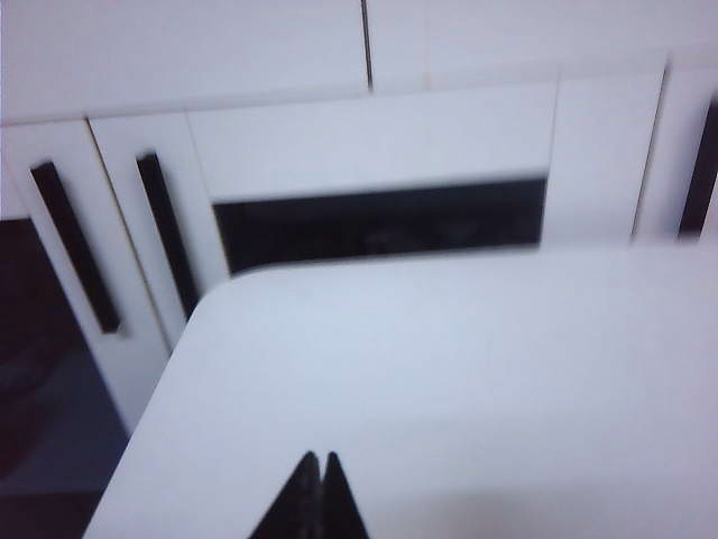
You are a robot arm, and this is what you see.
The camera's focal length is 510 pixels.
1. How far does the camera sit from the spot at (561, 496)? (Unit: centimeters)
20.3 cm.
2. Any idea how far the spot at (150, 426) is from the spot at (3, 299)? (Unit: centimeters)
27.6 cm.
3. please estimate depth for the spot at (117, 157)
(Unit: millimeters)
370 mm.
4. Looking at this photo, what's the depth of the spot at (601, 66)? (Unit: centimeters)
35.5 cm.
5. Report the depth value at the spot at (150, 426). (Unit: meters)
0.253 m.
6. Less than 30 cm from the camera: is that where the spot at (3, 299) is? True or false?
False.
